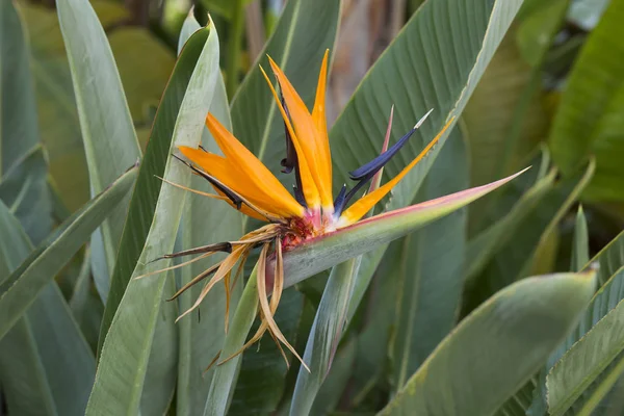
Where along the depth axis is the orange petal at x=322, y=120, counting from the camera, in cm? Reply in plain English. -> The depth of the orange petal at x=322, y=120 is 55.2 centimetres.
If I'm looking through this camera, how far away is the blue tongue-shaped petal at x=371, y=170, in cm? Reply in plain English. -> From the viewpoint of this photo, the blue tongue-shaped petal at x=371, y=170 is 53.2 centimetres away.
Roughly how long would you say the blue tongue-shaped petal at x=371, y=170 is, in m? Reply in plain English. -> Based on the photo, the length of the blue tongue-shaped petal at x=371, y=170 is estimated at 0.083 metres.
